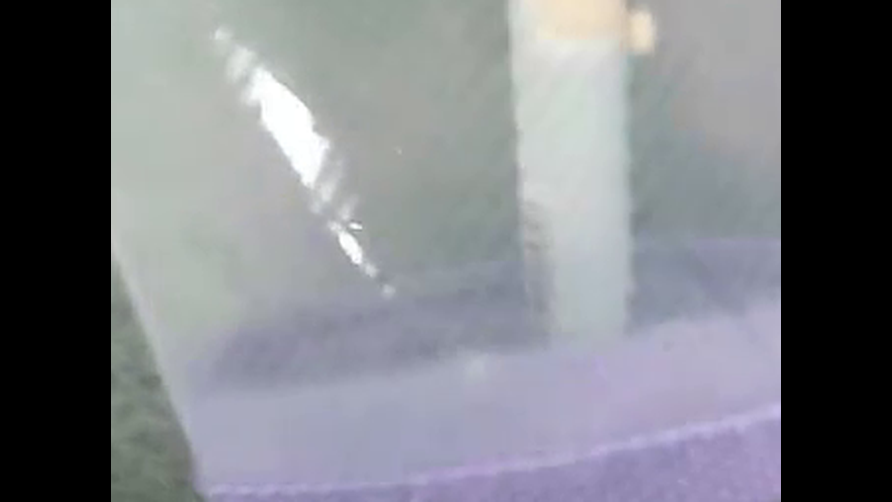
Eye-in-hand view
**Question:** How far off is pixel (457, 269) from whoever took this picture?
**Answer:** approximately 4.6 inches

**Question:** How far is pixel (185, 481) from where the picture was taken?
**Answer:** approximately 4.9 inches

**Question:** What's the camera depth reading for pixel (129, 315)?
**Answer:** approximately 4.7 inches

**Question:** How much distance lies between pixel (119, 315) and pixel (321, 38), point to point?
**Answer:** approximately 1.7 inches

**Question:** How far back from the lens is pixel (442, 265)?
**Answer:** approximately 4.6 inches

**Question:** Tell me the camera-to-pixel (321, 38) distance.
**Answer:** approximately 4.4 inches

